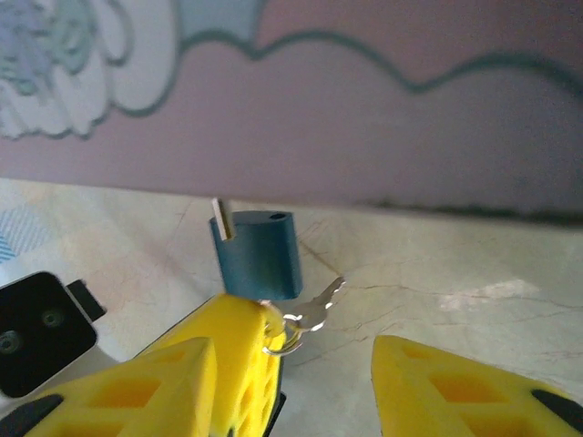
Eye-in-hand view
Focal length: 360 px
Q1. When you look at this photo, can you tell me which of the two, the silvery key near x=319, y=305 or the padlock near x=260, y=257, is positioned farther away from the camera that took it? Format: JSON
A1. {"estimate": "silvery key"}

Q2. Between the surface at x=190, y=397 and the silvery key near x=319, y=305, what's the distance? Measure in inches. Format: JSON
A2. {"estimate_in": 3.2}

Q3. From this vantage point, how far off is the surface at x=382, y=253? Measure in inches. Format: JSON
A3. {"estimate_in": 4.8}

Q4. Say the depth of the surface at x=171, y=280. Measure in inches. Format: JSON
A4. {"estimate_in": 9.4}

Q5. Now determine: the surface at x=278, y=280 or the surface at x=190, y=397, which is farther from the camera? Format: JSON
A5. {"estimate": "surface at x=278, y=280"}

